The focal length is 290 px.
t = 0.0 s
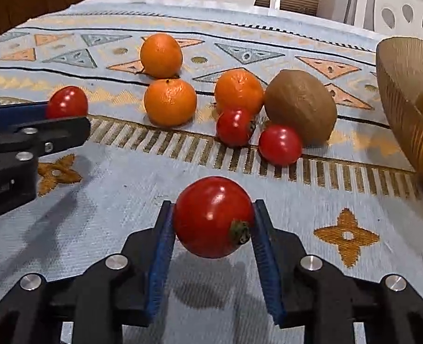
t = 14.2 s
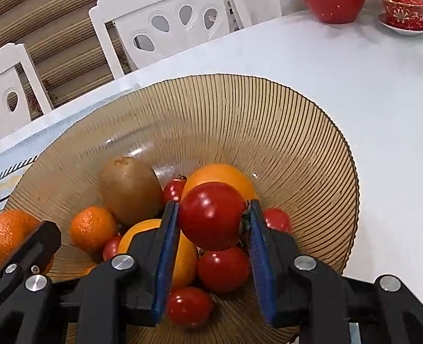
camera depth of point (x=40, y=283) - 6.8 cm
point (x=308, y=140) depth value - 19.2 cm
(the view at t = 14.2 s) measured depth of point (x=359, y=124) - 28.7 cm
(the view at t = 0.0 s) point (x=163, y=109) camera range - 20.8 cm
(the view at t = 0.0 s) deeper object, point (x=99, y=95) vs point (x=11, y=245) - point (x=99, y=95)
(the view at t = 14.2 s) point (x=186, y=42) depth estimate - 63.6 cm
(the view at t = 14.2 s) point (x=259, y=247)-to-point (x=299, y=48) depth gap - 36.4 cm
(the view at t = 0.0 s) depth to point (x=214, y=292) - 13.8 cm
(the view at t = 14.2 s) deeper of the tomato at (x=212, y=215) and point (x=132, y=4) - point (x=132, y=4)
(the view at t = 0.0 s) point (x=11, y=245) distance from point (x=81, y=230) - 4.9 cm
